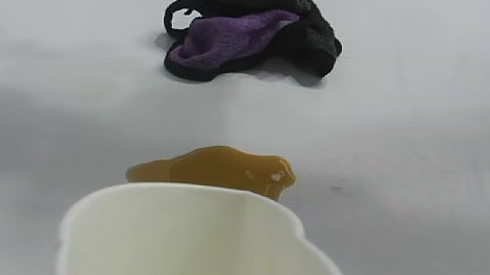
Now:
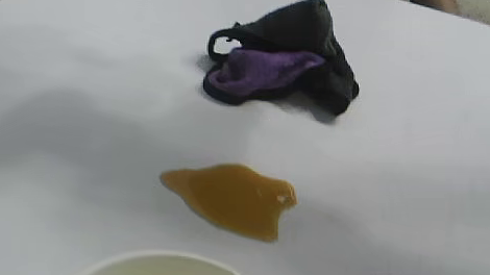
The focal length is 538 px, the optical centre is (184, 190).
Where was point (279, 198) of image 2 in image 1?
[274, 176]
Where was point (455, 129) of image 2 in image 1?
[454, 74]
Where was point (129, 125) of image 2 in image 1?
[85, 120]
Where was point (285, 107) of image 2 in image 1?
[261, 76]
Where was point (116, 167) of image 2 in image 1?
[73, 169]
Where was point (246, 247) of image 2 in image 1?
hidden
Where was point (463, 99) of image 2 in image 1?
[455, 42]
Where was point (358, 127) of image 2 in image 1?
[347, 87]
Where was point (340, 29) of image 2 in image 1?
out of view
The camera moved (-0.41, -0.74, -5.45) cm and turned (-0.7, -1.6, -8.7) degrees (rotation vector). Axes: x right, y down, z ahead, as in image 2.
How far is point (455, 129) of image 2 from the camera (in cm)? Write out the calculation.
In image 1: (454, 74)
Lens distortion: small
With the camera's turn undone = (454, 74) rotated by (0.7, 1.6, 8.7) degrees = (489, 109)
Shift in x = 489 - 455 = 34 px
Pixels from centre = 489 - 184 = 305 px
Depth = (focal length * move right - pixels from centre * move ahead) / shift = (538 * (-0.41) - 305 * (-5.45)) / 34 = (-220.58 - (-1662.25)) / 34 = 1441.67 / 34 = 42.4 cm
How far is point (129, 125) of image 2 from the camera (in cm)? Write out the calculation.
In image 1: (85, 120)
Lens distortion: small
With the camera's turn undone = (85, 120) rotated by (0.7, 1.6, 8.7) degrees = (112, 101)
Shift in y = 101 - 125 = -24 px
Pixels from centre = 101 - 190 = -89 px
Depth = (focal length * move down - pixels from centre * move ahead) / shift = (538 * (-0.74) - (-89) * (-5.45)) / (-24) = (-398.12 - 485.05) / (-24) = -883.17 / (-24) = 36.8 cm
